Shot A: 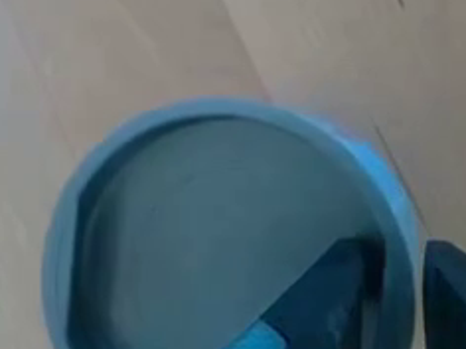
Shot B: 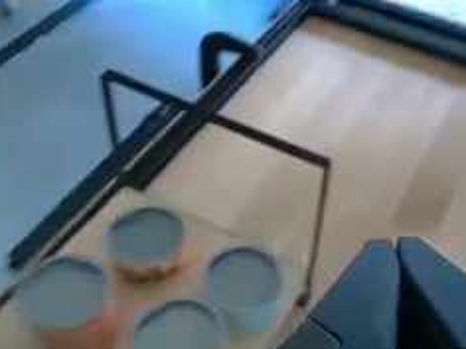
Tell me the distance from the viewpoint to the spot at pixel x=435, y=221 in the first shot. Depth: 12.4 centimeters.
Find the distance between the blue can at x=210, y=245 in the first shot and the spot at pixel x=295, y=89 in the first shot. approx 3.6 centimeters
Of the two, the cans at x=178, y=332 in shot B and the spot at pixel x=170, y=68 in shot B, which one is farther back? The more distant is the spot at pixel x=170, y=68 in shot B.
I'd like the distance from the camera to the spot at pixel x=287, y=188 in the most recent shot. Looks like 68.4 centimeters.
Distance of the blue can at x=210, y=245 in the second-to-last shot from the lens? Roughly 12.8 centimeters.
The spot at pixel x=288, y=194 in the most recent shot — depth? Somewhere near 67.7 centimeters.
